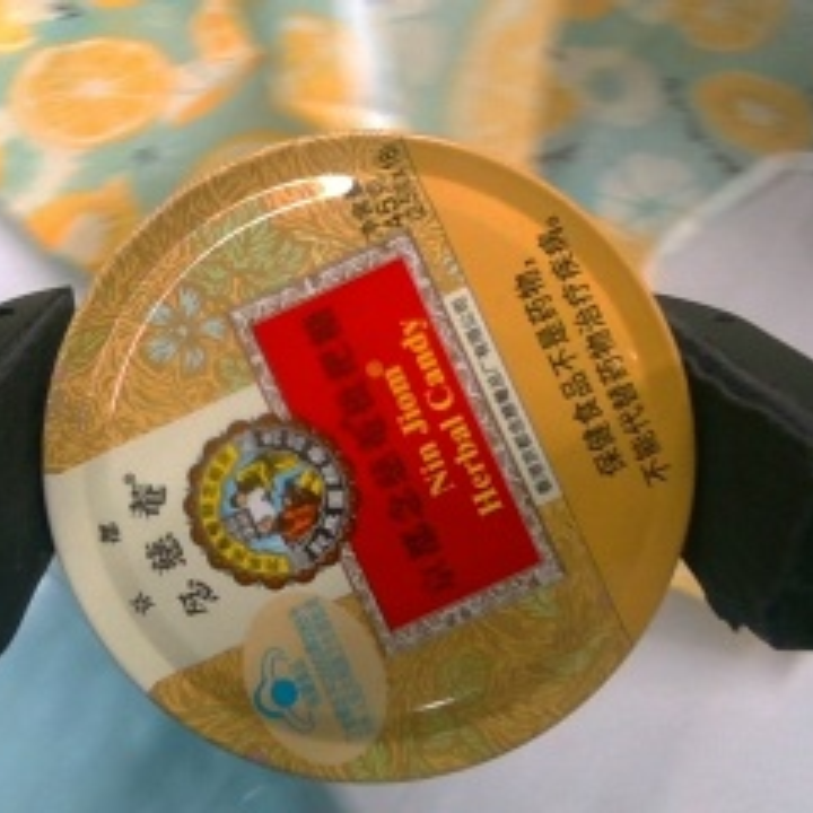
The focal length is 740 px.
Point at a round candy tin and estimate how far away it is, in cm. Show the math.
Pixel: (367, 438)
Endpoints: (45, 455), (689, 455)
Size in the image = 689 - 45 = 644 px
Actual size ≈ 6.4 cm
Distance = focal length · actual size / size in the image = 740 · 6.4 / 644 = 7.4 cm
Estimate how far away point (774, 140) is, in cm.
27.5
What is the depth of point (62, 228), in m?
0.219
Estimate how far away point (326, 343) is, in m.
0.073
